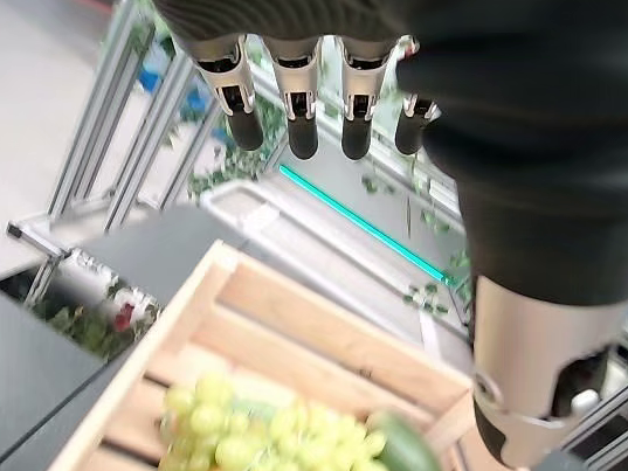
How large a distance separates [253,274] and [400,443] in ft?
0.707

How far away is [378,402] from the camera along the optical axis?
1.208 feet

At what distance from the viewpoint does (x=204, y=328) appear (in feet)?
1.172

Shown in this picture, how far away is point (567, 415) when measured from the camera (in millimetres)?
73

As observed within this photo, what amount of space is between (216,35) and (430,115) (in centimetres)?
10.0

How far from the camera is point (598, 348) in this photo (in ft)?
0.215

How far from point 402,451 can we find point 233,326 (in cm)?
20.1

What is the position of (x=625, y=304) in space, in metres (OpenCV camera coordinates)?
(0.055, 0.012, 0.060)

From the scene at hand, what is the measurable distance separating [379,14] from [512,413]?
88mm

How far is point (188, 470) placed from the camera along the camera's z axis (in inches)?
9.69

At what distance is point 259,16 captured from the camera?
0.250 feet

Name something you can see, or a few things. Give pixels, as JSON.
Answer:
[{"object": "green grapes", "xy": [266, 455]}]

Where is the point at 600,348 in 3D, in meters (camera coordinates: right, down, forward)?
(0.055, 0.022, 0.066)

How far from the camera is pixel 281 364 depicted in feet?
1.196

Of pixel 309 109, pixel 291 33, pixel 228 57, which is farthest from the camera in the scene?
pixel 309 109

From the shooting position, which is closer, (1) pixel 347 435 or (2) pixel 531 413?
(2) pixel 531 413

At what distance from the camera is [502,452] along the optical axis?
0.088m

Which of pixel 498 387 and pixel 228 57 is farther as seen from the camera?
pixel 228 57
